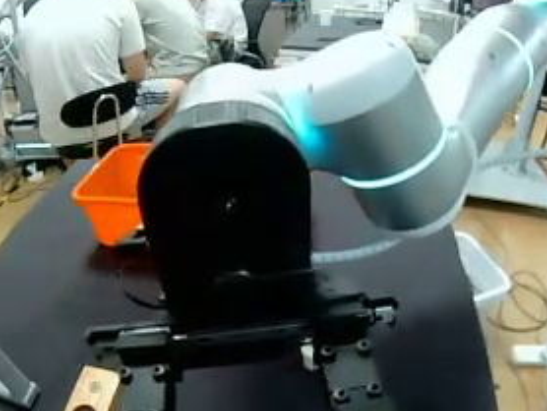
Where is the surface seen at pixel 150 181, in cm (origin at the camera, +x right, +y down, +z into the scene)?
(-4.5, -1.0, 15.1)

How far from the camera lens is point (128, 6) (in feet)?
4.565

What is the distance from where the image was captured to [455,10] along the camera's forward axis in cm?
429.8

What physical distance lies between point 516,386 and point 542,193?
1.298 meters

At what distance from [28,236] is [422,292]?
577mm

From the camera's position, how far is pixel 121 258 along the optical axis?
0.530 meters

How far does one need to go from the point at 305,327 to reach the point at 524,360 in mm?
1408

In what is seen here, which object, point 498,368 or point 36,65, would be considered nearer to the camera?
point 498,368

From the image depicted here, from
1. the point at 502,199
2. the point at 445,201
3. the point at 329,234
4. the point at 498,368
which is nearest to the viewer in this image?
the point at 445,201

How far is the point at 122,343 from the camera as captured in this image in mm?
161

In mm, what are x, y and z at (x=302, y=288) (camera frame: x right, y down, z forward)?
(12, 36, 179)

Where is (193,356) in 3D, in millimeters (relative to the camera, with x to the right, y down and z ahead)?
(-35, 63, 167)

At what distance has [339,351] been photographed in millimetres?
161

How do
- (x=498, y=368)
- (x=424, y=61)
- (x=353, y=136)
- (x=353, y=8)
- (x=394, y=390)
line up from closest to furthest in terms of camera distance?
(x=353, y=136) → (x=394, y=390) → (x=498, y=368) → (x=424, y=61) → (x=353, y=8)

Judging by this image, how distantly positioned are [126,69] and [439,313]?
1.474 meters

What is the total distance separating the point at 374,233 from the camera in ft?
1.878

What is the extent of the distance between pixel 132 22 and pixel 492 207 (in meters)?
1.936

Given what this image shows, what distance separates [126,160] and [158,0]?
1653 millimetres

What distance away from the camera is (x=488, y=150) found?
7.861 ft

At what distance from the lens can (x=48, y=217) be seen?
2.035ft

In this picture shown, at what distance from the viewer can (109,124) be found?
4.862 ft

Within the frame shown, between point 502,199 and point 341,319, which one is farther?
point 502,199
